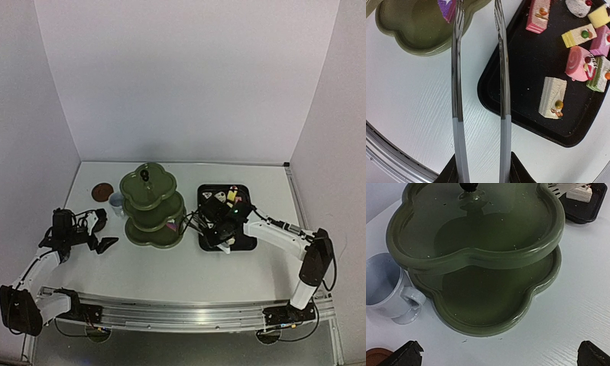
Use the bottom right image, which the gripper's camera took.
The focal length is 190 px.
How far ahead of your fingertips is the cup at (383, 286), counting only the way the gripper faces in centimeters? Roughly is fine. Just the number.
15
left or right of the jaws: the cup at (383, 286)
left
